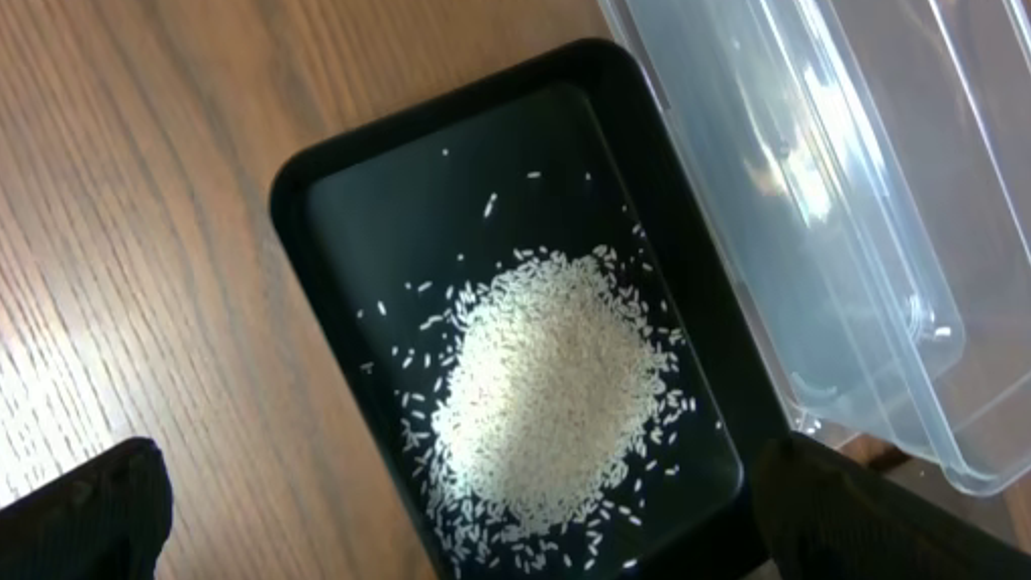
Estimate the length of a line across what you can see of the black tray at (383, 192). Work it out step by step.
Actual size ~ 18.9 cm
Opposite edges: (370, 428), (726, 280)
Apparent size = sqrt((726 - 370)**2 + (428 - 280)**2) = 386 px
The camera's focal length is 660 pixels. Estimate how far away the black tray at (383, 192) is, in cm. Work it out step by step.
Distance from the camera = focal length * actual size / apparent size = 660 * 18.9 / 386 = 32.3 cm
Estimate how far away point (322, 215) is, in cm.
30.6
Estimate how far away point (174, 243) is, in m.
0.290
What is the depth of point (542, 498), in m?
0.328
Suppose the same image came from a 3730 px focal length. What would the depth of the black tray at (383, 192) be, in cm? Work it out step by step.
Distance from the camera = focal length * actual size / apparent size = 3730 * 18.9 / 386 = 182.6 cm
